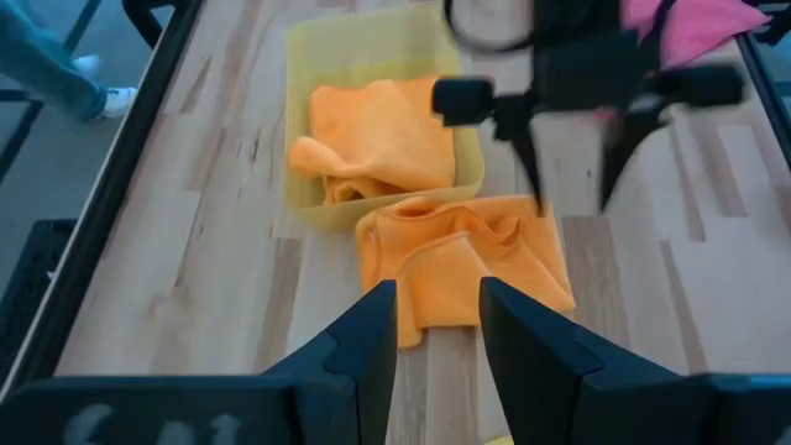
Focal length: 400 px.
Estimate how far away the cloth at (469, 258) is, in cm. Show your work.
Real size ≈ 18.5 cm
Edge pixels: (362, 283), (558, 238)
Size in the image = sqrt((558 - 362)^2 + (283 - 238)^2) = 201 px
Depth = focal length * real size / size in the image = 400 * 18.5 / 201 = 36.8 cm
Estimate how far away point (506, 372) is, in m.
0.09
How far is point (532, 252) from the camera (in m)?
0.36
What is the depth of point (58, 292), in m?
0.40
